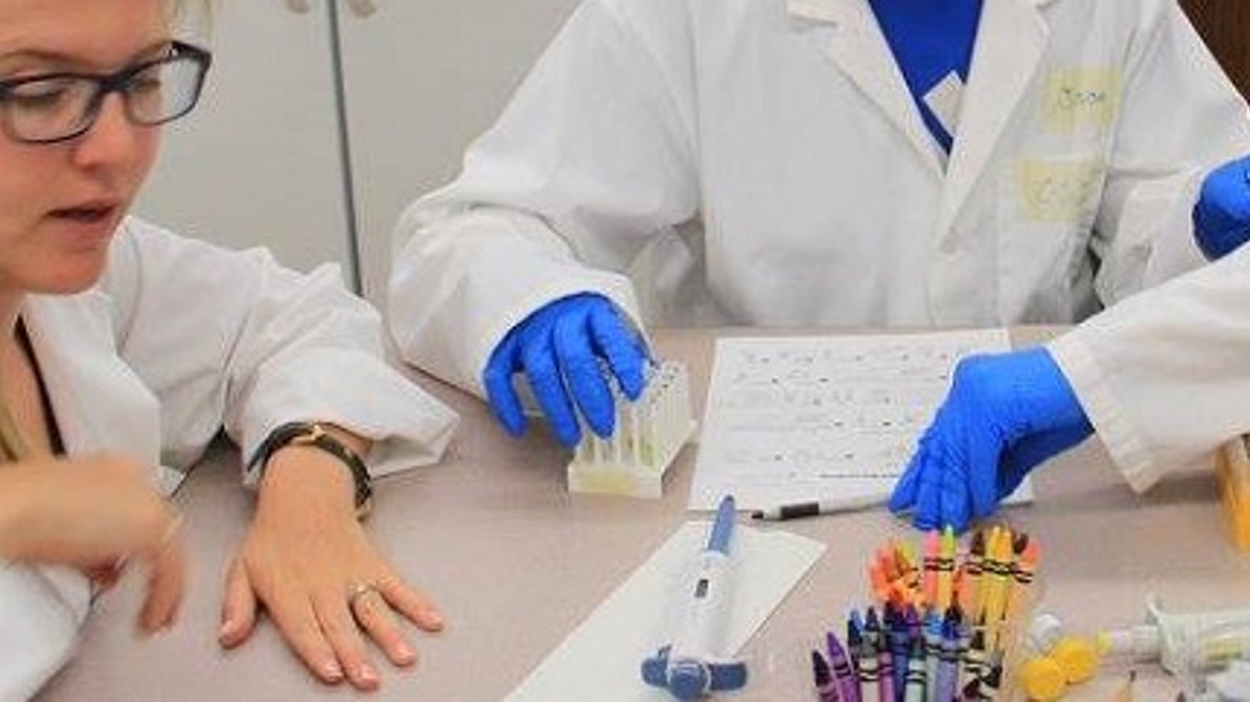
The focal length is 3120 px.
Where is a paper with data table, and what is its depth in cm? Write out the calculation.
Location: (823, 412)
Edge pixels: (694, 455), (1009, 348)
Apparent size = √((1009 − 694)² + (455 − 348)²) = 333 px
Real size ≈ 18.7 cm
Distance = focal length × real size / apparent size = 3120 × 18.7 / 333 = 175.2 cm
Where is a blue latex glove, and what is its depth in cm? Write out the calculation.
Location: (989, 438)
Edge pixels: (913, 514), (1059, 371)
Apparent size = √((1059 − 913)² + (514 − 371)²) = 204 px
Real size ≈ 10.6 cm
Distance = focal length × real size / apparent size = 3120 × 10.6 / 204 = 162.1 cm
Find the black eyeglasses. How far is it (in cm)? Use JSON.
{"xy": [77, 91], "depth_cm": 147.6}
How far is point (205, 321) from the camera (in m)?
1.767
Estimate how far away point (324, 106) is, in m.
2.679
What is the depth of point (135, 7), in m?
1.503
